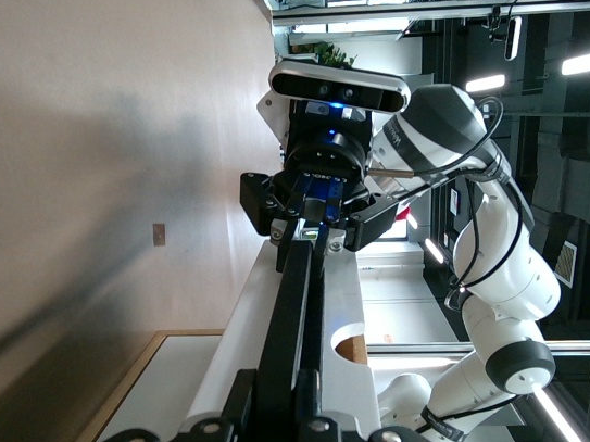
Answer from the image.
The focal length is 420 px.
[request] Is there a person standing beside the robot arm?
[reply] No, there is no person visible beside the robot arm.
[request] What's the depth to the bar at pixel [290, 317]?
[reply] roughly 0.179 metres
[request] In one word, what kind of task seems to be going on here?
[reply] Robotics
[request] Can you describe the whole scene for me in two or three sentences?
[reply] The view appears turned on its side and shows a white and grey robot arm with a black gripper and a camera module mounted near its wrist. A plain, pale brown surface with soft shadows fills the left side. Behind the arm is an indoor space with bright ceiling lights, dark overhead areas and a bit of green foliage.
[request] I'd like to know which is nearer the camera: the point at [396, 387] or the point at [80, 335].
[reply] the point at [80, 335]
